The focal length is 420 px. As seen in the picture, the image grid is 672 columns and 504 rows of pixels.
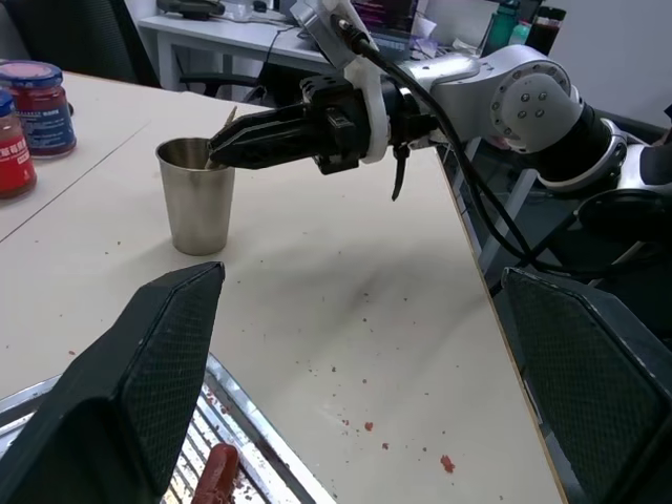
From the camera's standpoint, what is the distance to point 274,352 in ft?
0.931

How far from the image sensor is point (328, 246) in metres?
0.401

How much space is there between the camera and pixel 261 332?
29.7 centimetres

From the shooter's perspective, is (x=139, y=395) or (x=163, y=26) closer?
(x=139, y=395)

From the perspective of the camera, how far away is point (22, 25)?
0.773 m

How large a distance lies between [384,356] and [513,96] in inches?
8.03

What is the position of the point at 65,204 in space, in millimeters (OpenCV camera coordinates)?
(-250, -45, 387)

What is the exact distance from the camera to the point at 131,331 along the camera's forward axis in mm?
67

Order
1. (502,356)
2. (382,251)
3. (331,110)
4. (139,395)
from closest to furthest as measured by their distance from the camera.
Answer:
(139,395)
(331,110)
(502,356)
(382,251)

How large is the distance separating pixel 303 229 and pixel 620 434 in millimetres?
367

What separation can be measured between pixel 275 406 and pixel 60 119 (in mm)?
405

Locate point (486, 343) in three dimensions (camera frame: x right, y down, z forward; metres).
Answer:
(0.122, 0.072, 0.327)

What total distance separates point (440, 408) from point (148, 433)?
0.239 metres

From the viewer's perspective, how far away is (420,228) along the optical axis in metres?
0.460

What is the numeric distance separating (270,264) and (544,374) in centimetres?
29.8

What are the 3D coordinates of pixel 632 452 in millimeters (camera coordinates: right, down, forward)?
(45, 30, 61)

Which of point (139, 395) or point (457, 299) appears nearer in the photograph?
point (139, 395)

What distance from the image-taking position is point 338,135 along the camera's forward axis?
26.6cm

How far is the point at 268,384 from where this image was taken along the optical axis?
0.260 metres

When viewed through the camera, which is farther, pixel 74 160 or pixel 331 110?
pixel 74 160

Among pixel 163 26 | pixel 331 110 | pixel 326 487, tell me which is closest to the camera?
pixel 326 487

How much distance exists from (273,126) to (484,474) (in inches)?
10.00

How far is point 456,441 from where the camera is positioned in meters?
0.251
